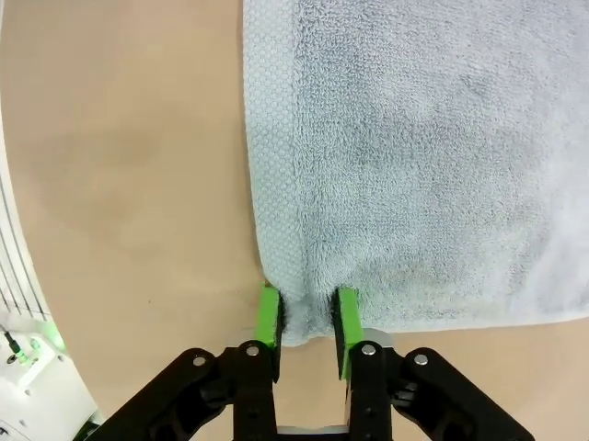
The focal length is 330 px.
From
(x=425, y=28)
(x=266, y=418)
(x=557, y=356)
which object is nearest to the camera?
(x=266, y=418)

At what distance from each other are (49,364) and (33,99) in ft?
1.283

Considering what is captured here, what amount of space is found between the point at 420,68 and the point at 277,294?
4.35 inches

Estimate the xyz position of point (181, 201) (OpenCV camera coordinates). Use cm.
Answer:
(-4.9, -1.1, 13.7)

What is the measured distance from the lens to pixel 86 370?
0.624ft

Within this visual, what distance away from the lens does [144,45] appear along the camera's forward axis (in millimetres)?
111

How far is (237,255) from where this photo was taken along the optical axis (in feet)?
0.482

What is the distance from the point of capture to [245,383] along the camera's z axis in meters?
0.085

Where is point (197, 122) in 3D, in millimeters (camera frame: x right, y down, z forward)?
(-39, -42, 124)

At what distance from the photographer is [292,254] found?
0.473 feet

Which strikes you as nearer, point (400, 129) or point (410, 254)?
point (400, 129)

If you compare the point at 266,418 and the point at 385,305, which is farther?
the point at 385,305

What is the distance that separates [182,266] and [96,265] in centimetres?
5.2

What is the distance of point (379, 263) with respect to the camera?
14.6 centimetres

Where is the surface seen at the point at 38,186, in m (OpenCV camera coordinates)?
(-0.136, -0.022, 0.136)

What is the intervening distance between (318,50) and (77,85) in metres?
0.107

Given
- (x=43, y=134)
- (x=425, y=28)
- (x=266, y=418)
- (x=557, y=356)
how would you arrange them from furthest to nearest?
(x=557, y=356)
(x=43, y=134)
(x=425, y=28)
(x=266, y=418)

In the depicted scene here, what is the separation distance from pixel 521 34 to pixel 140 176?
6.99 inches

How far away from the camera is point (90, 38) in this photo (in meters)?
0.108

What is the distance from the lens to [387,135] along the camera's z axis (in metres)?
0.123

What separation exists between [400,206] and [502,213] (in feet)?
0.171

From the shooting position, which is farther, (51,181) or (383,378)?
(51,181)

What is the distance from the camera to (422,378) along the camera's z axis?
8.4 cm
